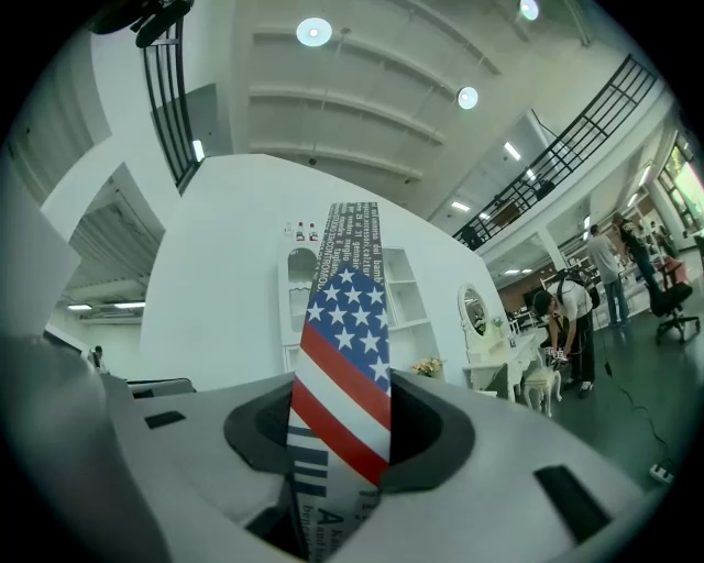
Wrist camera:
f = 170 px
Need the farther of the surface at <259, 341> and the surface at <285, 139> from the camera.
surface at <285, 139>
In this photo, does the surface at <224, 277> lie less than 70 cm from the point the shot was taken from? Answer yes or no.
no
Say the depth of the surface at <422, 150>. Measure in cm. Number only.
433
Is the separation between the surface at <293, 200> and the camera under 330 cm? Answer yes or no.
yes
What's the depth to the surface at <294, 426> in cm? Number only.
6
Please report the distance between the lens and the surface at <479, 155>. Measure in cm. Number only.
351
Say how far the surface at <259, 341> is from the surface at <294, 426>. Measure in cm. Number only.
106
If you stretched a string from the surface at <422, 150> straight to the surface at <285, 139>, how long would it be in cm? Number only.
423
